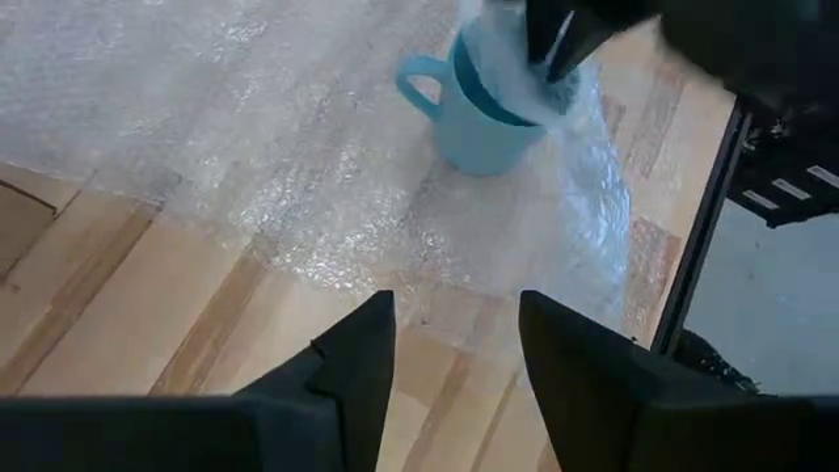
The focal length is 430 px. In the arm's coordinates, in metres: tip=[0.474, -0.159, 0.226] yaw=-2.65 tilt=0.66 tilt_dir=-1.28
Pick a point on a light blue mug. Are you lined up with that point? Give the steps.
Light blue mug: pixel (479, 112)
Spot straight below the gripper: (394, 349)
Error right in the image ~ 0.043 m
Error up in the image ~ 0.142 m
Image right, in the arm's axes = (cos(yaw), sin(yaw)) = (cos(-2.65), sin(-2.65)) = (-0.882, -0.472)
Image up, in the arm's axes = (-sin(yaw), cos(yaw)) = (0.472, -0.882)
Move = error right * image right + error up * image up = 0.043 * (-0.882, -0.472) + 0.142 * (0.472, -0.882) = (0.029, -0.146) m
Target = tip + move = (0.474, -0.159) + (0.029, -0.146) = (0.503, -0.305) m
Length of the move = sqrt(0.029**2 + (-0.146)**2) = 0.149 m
Lined up (within 0.02 m)? 0.149 >= 0.02, so no
